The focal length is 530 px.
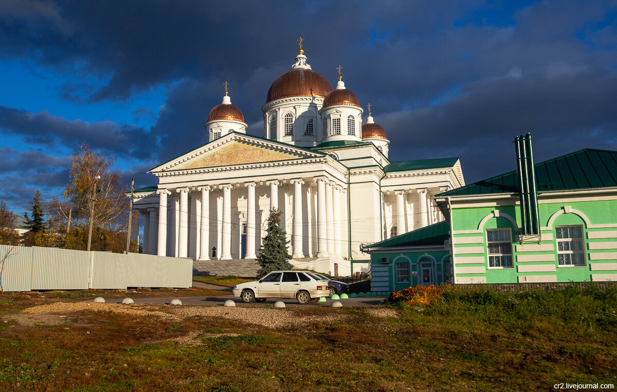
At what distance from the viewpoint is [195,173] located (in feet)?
161

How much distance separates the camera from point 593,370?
386 inches

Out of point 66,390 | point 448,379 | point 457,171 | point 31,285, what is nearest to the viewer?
point 66,390

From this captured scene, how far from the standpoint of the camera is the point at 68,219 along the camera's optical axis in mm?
47719

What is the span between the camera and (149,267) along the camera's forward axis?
106 feet

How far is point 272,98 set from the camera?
58.5m

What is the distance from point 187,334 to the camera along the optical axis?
12.4m

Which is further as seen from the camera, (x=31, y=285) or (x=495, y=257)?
(x=31, y=285)

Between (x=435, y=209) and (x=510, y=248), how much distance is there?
37.6 meters

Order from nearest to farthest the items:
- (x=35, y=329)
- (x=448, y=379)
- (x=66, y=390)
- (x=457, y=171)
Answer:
(x=66, y=390) < (x=448, y=379) < (x=35, y=329) < (x=457, y=171)

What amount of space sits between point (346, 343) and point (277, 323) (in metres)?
3.13

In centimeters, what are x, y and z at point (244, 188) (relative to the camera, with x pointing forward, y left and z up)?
(5150, 627, 73)

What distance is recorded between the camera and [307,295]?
21938 mm

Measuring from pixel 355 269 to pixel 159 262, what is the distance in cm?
1943

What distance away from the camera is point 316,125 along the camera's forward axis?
187 feet

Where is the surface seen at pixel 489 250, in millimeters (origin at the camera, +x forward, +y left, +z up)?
(18688, -6426, -1929)

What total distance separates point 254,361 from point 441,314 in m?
7.75

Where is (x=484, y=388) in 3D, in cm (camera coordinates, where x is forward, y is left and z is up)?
(849, -284, -310)

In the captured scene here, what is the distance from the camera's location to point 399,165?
182 feet

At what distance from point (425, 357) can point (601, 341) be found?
5.28m

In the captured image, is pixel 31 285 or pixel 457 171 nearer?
pixel 31 285

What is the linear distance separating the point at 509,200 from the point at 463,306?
15.7ft

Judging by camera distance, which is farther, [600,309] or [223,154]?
[223,154]
